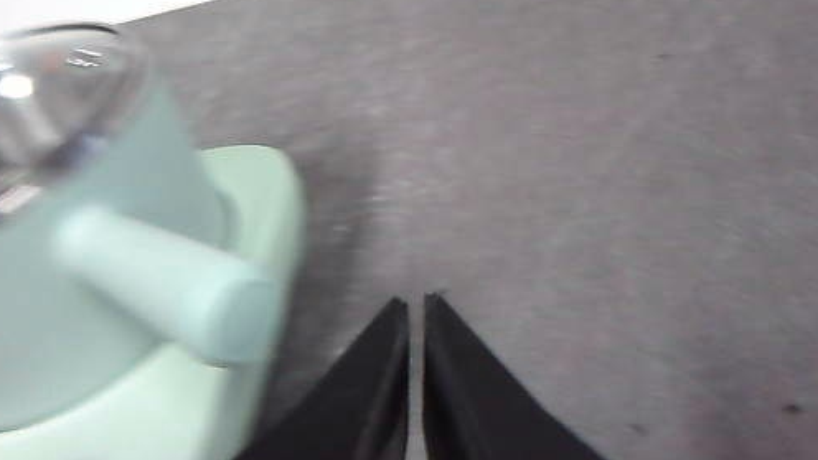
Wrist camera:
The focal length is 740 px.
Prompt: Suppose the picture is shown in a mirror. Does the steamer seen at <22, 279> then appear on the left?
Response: no

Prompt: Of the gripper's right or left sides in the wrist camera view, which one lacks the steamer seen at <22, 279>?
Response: right

